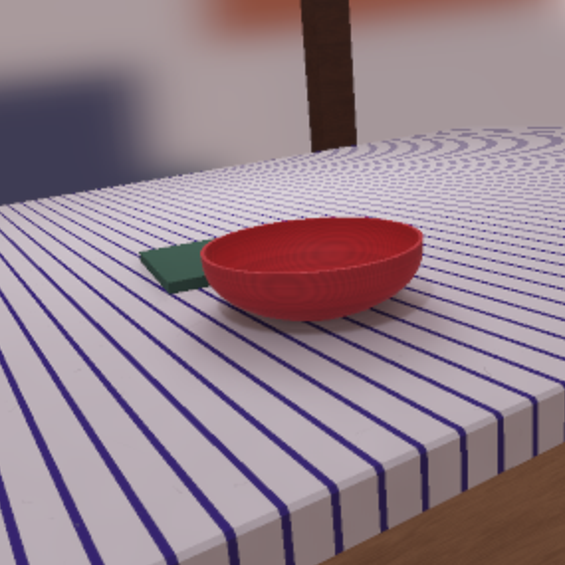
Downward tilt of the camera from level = 17°
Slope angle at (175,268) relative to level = 0°
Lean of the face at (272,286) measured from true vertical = 7°
